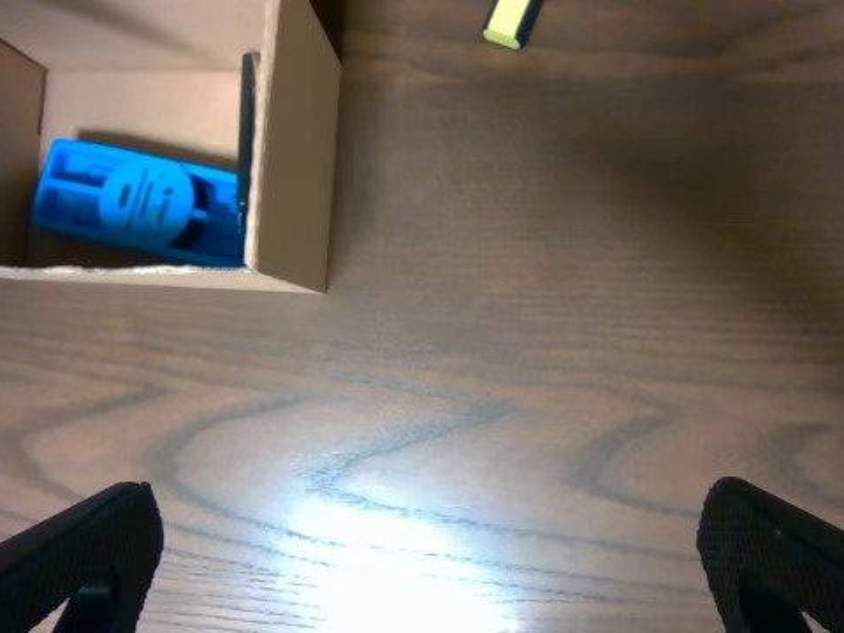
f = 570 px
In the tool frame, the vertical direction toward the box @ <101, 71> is up.
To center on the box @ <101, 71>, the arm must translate left.
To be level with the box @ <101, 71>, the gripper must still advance 11.8 inches.
